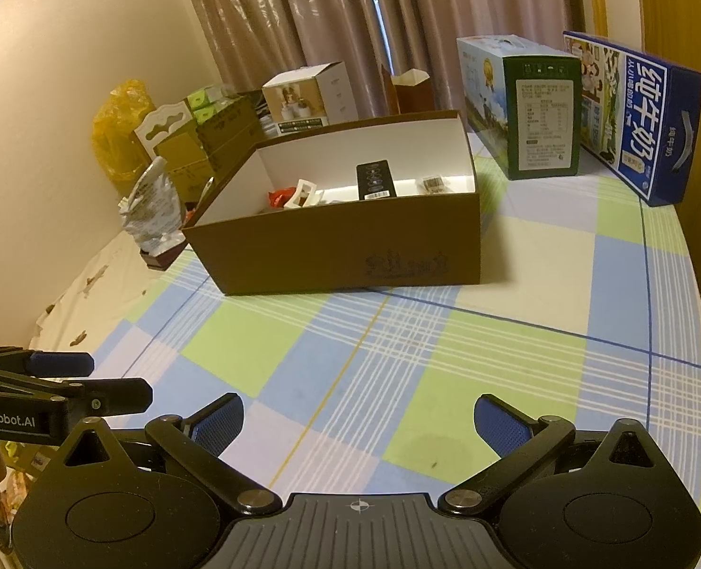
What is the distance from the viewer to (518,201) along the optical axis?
0.466m

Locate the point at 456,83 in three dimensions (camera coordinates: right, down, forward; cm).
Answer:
(43.9, -86.5, 128.5)

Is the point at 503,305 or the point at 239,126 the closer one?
the point at 503,305

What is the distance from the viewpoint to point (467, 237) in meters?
0.334

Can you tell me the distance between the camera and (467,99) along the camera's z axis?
0.641 metres

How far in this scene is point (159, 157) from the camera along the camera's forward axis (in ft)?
3.611

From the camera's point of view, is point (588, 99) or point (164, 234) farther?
point (164, 234)

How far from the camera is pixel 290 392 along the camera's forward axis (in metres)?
0.340

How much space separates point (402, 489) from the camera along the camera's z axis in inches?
9.66

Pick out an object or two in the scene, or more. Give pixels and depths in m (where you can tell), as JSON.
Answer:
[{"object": "blue milk carton", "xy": [644, 126]}, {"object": "green-and-white carton", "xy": [525, 117], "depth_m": 0.427}]

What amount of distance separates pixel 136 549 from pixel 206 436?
0.059m

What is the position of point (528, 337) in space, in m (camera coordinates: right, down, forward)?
(0.175, 0.050, 0.315)

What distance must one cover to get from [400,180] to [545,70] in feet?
0.985

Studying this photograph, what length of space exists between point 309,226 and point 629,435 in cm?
33.4

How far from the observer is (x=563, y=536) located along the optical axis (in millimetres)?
38

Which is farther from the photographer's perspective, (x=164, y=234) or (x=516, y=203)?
(x=164, y=234)

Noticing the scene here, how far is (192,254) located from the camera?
591 millimetres

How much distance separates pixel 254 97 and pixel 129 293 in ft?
3.612
